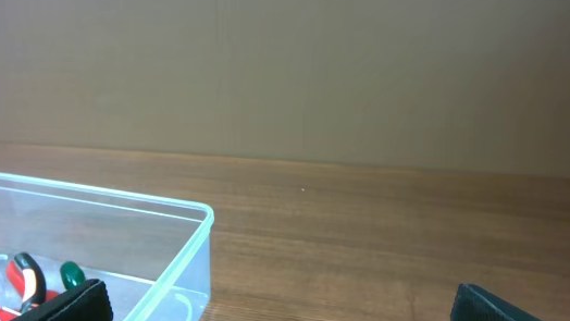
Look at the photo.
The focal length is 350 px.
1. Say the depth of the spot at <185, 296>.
In camera coordinates, the spot at <185, 296> has a depth of 11.6 in.
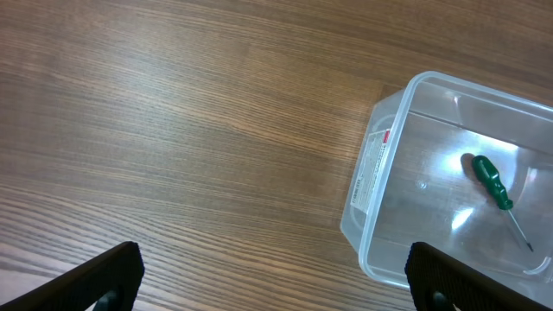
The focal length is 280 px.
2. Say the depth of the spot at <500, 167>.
In camera coordinates, the spot at <500, 167> has a depth of 13.7 in.
